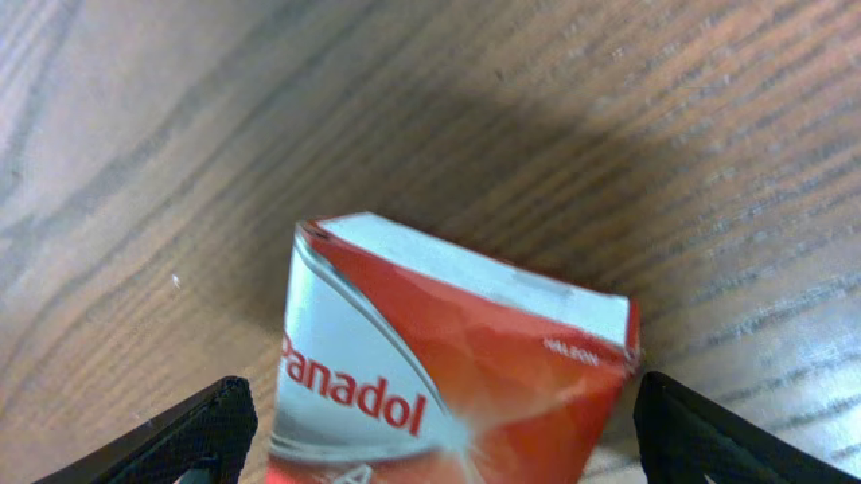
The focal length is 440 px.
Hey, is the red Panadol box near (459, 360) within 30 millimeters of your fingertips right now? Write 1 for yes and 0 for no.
1
